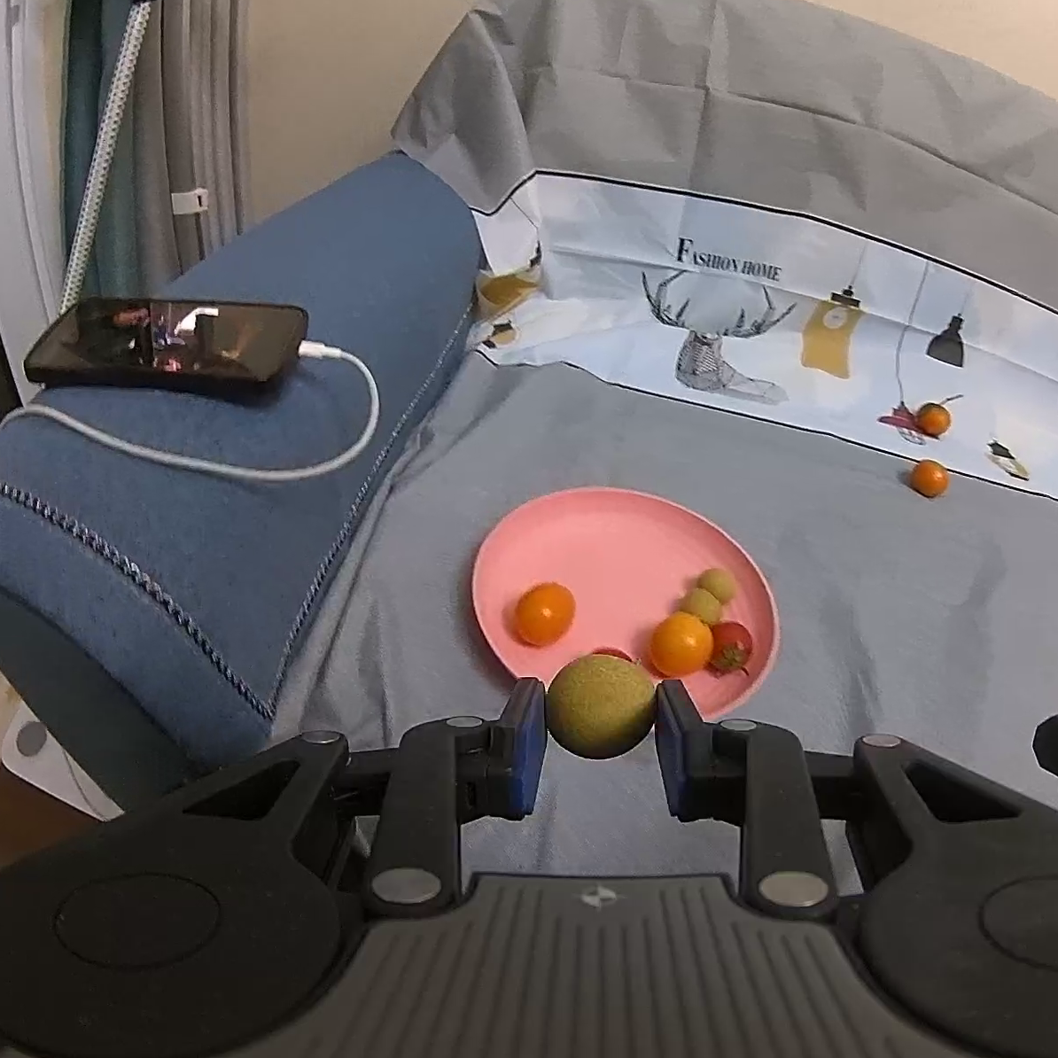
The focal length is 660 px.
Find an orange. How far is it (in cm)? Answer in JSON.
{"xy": [682, 644], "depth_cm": 38.6}
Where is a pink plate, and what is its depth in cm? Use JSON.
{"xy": [628, 552], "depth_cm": 46.5}
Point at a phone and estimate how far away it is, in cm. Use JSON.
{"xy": [170, 344], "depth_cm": 27.9}
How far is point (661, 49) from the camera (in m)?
0.578
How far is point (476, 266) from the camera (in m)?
0.612
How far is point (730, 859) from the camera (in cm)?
32.1
